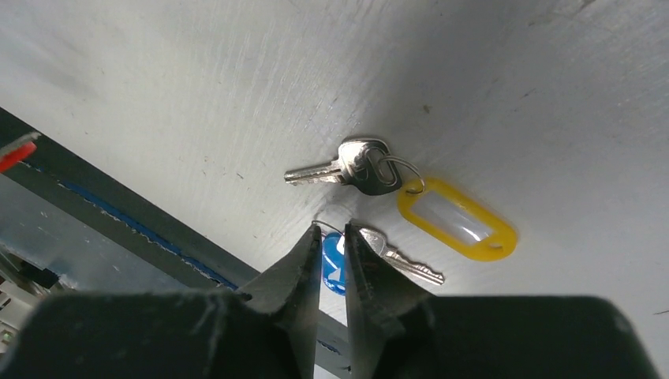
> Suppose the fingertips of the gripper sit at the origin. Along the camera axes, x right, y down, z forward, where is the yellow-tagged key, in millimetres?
[41, -10, -24]
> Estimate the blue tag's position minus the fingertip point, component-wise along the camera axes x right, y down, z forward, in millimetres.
[2, 8, 13]
